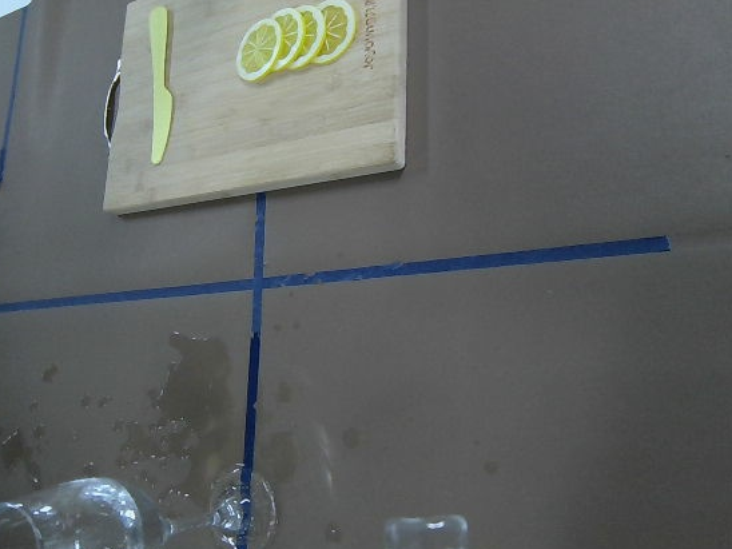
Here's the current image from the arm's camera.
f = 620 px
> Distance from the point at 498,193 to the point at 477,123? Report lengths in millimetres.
about 59 mm
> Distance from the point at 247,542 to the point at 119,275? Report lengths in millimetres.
about 291 mm
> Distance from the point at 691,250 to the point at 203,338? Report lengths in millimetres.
about 395 mm
